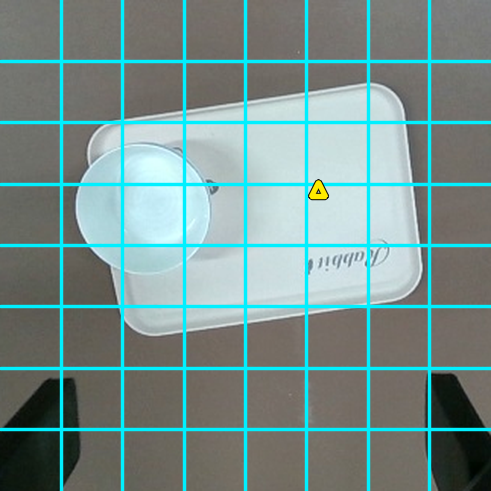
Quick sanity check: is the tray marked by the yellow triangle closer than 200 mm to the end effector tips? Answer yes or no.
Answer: no
